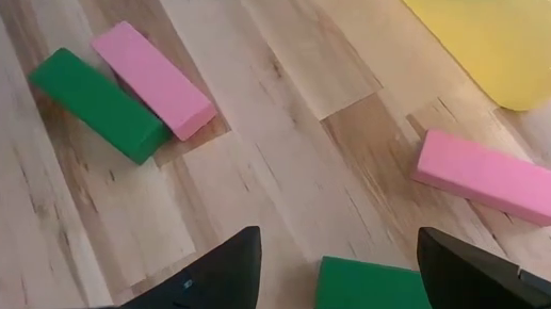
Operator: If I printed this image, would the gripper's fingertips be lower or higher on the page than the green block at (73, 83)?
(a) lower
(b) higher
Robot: a
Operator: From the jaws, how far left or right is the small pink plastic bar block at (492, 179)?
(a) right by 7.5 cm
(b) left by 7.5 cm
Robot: a
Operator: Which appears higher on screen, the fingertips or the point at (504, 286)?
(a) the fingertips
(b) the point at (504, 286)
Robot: a
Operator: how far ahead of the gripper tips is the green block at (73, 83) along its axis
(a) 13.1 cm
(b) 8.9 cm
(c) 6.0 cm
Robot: b
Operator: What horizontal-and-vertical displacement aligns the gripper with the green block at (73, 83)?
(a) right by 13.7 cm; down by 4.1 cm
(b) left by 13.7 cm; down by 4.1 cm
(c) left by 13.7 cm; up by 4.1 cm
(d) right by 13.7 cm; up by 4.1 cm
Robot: c
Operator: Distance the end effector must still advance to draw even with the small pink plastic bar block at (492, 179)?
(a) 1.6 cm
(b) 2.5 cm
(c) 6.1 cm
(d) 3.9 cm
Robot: c
